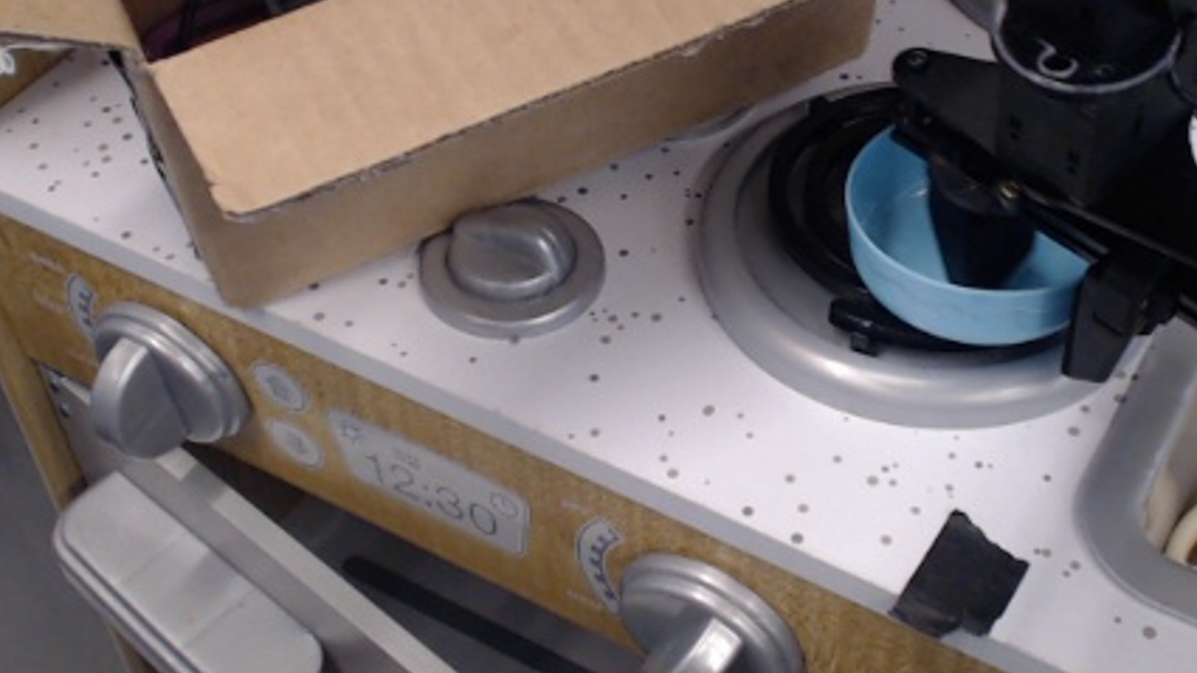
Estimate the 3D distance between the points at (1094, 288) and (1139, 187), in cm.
2.7
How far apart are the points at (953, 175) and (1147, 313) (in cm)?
5.8
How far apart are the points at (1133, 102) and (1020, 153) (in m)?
0.041
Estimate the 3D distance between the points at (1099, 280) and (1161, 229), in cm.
2.2
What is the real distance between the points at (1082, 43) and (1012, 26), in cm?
2.1
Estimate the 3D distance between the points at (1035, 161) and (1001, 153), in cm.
1.1
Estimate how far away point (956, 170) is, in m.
0.427
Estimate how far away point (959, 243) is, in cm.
44.4
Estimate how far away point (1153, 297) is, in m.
0.409
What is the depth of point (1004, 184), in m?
0.428
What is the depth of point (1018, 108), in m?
0.389
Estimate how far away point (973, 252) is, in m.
0.450
